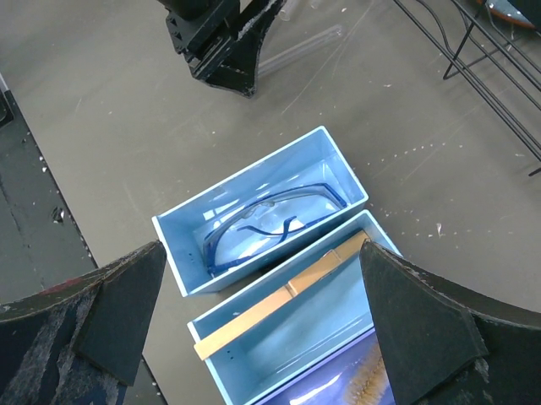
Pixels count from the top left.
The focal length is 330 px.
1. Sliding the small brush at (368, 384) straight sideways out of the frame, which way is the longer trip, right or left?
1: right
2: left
2
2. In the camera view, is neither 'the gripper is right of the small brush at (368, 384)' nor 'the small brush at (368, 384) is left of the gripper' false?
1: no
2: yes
1
